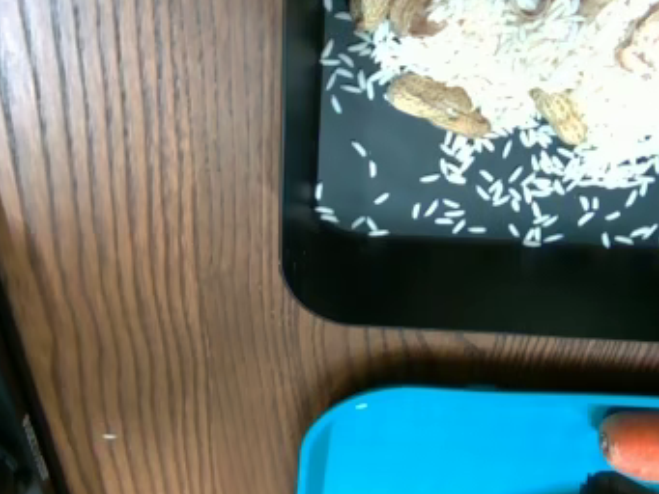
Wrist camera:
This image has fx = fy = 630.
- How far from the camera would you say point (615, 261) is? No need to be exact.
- About 23 cm
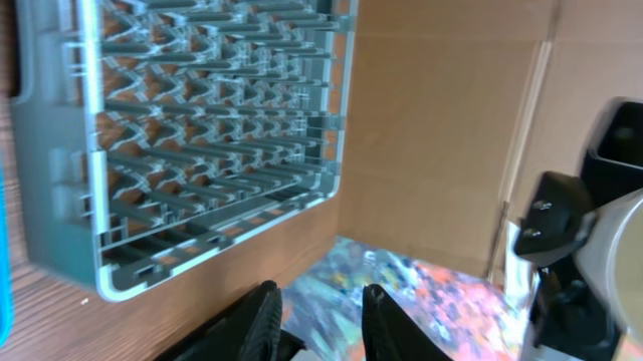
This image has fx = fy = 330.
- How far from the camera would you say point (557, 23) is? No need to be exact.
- About 70 cm
